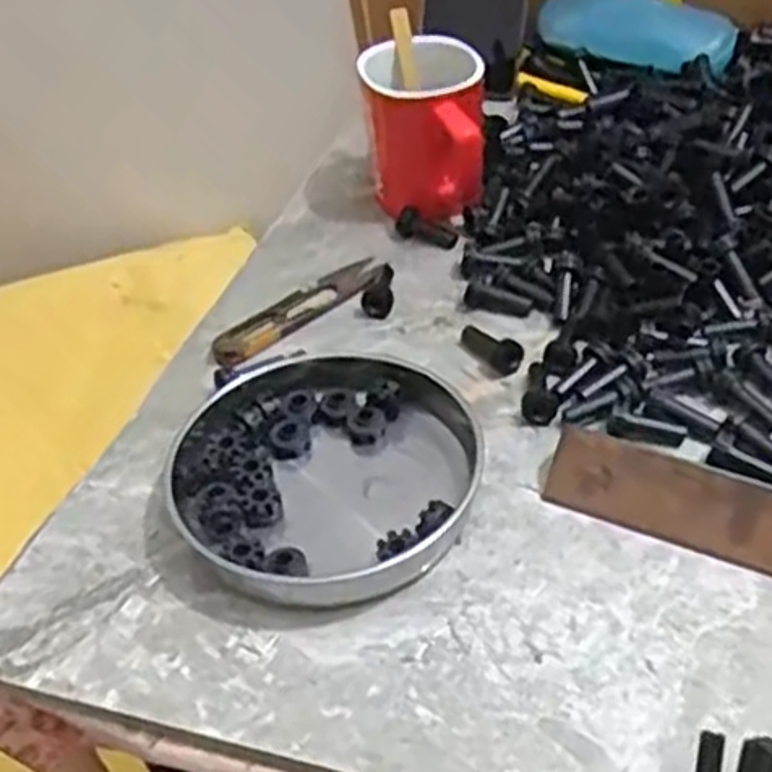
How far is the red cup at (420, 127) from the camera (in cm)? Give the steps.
Edges: (427, 35), (428, 219)
Actual size ≈ 11.1 cm
Size in pixels = sqrt((428 - 427)^2 + (219 - 35)^2) = 184 px
Focal length ≈ 1040 px
Distance from the camera = focal length * actual size / size in pixels = 1040 * 11.1 / 184 = 62.7 cm
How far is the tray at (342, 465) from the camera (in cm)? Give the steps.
Edges: (162, 481), (478, 481)
Actual size ≈ 14.9 cm
Size in pixels = 478 - 162 = 316 px
Distance from the camera = focal length * actual size / size in pixels = 1040 * 14.9 / 316 = 49.0 cm
